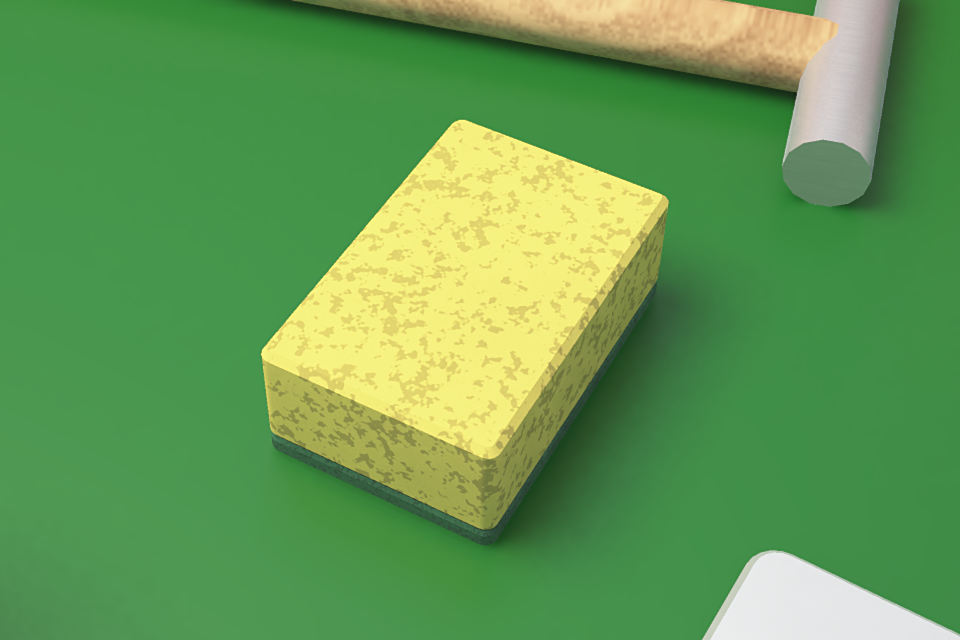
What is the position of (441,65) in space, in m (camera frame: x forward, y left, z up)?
(0.560, 0.013, 0.085)

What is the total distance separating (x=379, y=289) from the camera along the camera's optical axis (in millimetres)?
437

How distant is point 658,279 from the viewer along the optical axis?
49.6 cm

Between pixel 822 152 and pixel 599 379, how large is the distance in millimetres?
103

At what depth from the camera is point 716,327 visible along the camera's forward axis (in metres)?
0.48

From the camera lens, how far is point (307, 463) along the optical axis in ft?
1.47

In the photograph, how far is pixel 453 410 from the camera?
0.41 m

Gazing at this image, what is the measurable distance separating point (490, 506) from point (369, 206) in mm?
131

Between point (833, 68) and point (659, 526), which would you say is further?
point (833, 68)

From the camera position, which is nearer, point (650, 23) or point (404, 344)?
point (404, 344)

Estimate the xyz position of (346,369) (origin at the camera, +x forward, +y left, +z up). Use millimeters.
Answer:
(419, 33, -12)

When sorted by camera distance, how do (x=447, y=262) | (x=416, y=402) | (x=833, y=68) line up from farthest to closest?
(x=833, y=68) > (x=447, y=262) > (x=416, y=402)

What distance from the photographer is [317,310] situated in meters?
0.43

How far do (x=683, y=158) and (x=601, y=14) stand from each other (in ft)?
0.18

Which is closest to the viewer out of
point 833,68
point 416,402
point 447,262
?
point 416,402

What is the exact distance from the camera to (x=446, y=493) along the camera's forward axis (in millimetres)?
422

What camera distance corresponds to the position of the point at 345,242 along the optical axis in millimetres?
504

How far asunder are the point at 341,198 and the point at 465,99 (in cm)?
6.1

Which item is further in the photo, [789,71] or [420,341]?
[789,71]

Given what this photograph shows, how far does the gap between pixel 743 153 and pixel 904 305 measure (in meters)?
0.08

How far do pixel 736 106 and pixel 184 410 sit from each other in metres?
0.21

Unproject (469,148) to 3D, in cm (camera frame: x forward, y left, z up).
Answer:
(47.4, 0.3, 4.9)

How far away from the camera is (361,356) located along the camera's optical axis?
422 millimetres
